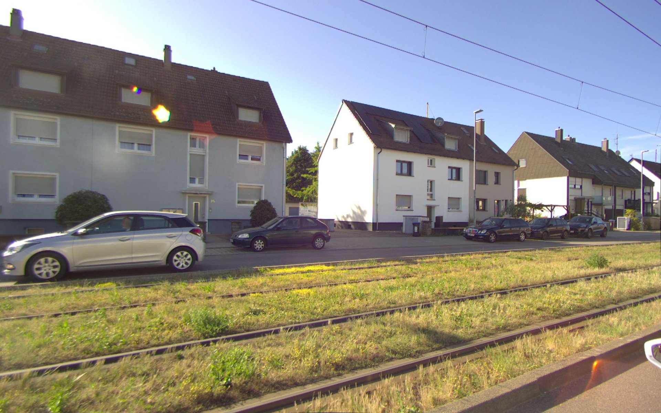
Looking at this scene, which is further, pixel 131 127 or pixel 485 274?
pixel 131 127

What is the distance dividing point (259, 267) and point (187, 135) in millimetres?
14416

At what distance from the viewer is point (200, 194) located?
826 inches

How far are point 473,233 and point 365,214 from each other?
9.81 meters

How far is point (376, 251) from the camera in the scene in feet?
45.9

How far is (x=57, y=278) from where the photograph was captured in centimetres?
766

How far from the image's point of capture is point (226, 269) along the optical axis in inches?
348

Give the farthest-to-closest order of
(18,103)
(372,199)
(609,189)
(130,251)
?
(609,189) → (372,199) → (18,103) → (130,251)

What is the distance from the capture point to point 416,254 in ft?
40.8

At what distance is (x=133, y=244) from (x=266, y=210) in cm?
1207

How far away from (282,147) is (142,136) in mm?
8468

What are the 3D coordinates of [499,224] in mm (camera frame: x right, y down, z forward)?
(10048, 904, 20511)

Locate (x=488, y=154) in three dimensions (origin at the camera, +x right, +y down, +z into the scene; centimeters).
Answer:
(1616, -549, 3539)

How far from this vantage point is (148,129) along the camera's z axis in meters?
19.5

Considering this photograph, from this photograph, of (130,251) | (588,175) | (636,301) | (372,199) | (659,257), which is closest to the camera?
(636,301)

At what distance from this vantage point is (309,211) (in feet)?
61.3

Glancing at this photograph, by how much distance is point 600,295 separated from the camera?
6113 mm

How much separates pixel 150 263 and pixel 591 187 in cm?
5435

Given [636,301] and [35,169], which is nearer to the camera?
[636,301]

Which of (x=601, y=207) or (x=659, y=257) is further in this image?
(x=601, y=207)

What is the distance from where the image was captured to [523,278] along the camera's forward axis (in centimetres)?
765

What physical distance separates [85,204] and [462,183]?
97.4 feet

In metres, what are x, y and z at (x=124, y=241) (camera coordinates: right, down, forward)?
(-4.74, 0.70, 7.70)
